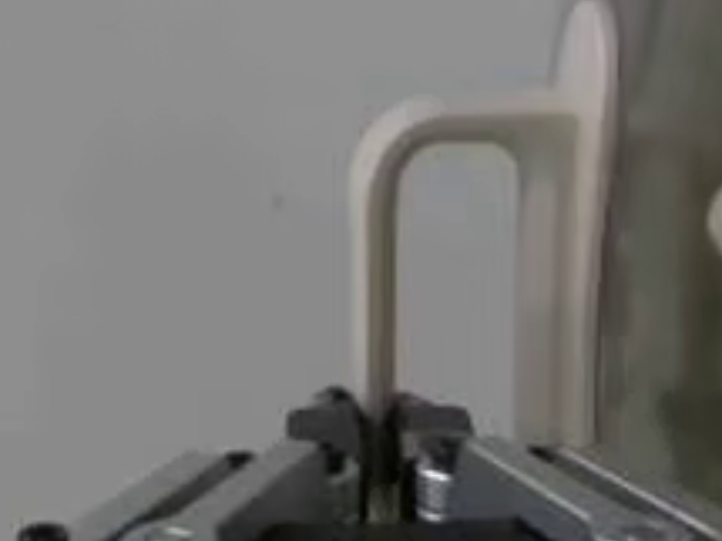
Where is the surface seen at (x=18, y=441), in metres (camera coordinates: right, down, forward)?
(-0.179, 0.088, 0.578)

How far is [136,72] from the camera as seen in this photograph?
1.718 feet

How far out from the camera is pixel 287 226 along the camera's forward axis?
0.55m

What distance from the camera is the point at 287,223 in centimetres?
55.0

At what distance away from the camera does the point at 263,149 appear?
0.54 meters

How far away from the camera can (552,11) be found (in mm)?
523

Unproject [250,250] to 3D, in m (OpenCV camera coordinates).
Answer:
(-0.056, -0.011, 0.553)

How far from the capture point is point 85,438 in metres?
0.58

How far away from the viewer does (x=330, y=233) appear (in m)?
0.55

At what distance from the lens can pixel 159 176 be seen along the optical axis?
53.9 cm

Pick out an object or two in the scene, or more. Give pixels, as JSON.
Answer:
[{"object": "handle", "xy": [377, 287]}]

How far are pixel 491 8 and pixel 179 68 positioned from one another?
0.15 meters
